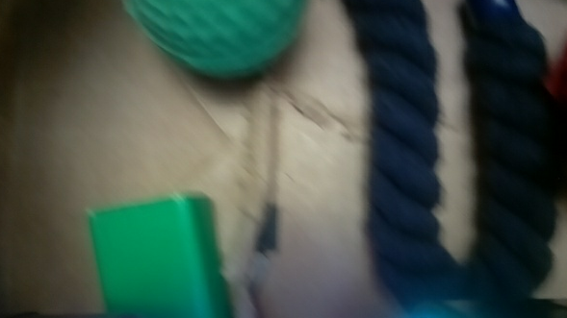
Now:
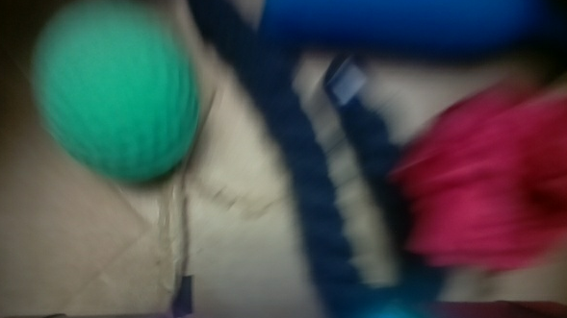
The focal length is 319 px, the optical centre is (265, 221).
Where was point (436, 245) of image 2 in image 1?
moved
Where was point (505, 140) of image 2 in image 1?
out of view
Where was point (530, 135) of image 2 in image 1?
out of view
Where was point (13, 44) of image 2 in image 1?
out of view
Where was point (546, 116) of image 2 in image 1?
out of view
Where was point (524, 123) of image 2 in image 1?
out of view
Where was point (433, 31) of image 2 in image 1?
out of view
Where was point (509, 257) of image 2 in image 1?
out of view
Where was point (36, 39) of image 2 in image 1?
out of view
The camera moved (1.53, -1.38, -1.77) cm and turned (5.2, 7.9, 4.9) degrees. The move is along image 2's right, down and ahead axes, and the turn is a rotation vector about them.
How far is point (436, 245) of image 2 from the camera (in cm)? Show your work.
Same point in image 1: it moved, so can't triangulate
Depth ≈ 7.1 cm
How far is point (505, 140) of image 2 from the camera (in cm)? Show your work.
Same point in image 1: out of view, so can't triangulate
Depth ≈ 6.5 cm
